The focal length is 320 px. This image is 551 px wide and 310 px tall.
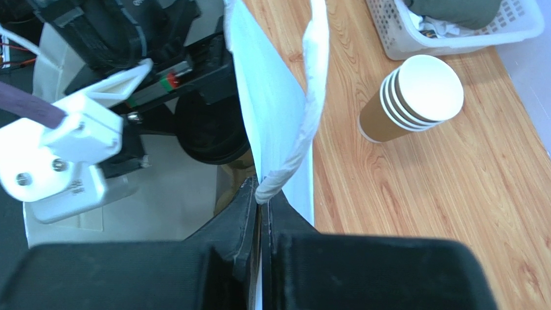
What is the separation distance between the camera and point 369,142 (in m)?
0.504

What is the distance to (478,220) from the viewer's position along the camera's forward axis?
1.686ft

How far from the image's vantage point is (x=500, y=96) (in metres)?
0.604

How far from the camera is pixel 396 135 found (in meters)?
0.452

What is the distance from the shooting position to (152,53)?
15.7 cm

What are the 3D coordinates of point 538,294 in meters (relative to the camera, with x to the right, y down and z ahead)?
(0.399, 0.212, 0.502)

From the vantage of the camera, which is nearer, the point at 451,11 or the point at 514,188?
the point at 451,11

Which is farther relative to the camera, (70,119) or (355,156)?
(355,156)

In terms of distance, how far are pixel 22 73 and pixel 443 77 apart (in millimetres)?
541

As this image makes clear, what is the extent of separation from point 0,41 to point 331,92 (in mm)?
474

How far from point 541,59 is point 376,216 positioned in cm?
41.9

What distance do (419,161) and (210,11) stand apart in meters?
0.426

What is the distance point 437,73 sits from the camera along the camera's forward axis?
40.0cm

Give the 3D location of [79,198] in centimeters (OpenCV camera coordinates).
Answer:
(-7.7, 1.7, 11.9)

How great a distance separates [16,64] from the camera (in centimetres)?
39.0

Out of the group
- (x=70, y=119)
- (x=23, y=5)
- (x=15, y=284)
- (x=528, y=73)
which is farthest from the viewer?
(x=528, y=73)

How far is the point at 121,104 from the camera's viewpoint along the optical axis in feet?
0.535

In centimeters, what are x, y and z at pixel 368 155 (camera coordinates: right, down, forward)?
(14.4, 0.1, 49.7)

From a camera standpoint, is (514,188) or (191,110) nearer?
(191,110)

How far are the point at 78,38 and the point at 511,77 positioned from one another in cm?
73.0

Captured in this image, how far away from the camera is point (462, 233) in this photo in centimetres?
49.9

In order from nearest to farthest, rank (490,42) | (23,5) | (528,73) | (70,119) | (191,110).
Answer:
1. (70,119)
2. (191,110)
3. (23,5)
4. (490,42)
5. (528,73)

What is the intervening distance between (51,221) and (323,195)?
0.372 metres
